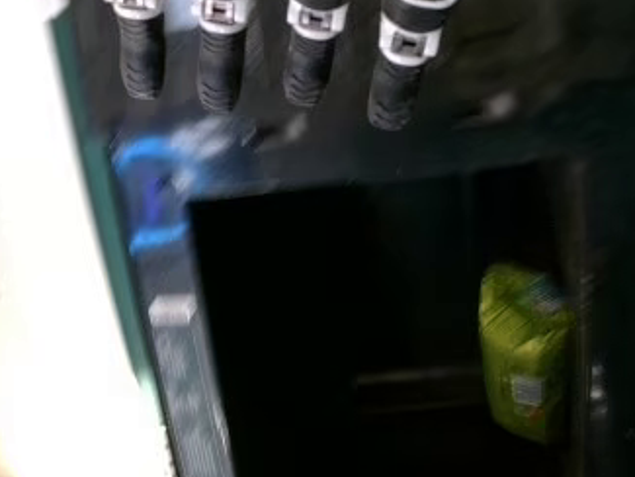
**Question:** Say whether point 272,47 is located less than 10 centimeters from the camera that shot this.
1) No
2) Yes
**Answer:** 1

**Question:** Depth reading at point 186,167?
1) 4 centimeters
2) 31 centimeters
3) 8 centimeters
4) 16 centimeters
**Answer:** 2

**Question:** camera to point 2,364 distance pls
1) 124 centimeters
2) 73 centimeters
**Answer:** 2

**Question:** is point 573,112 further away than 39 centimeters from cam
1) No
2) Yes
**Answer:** 1

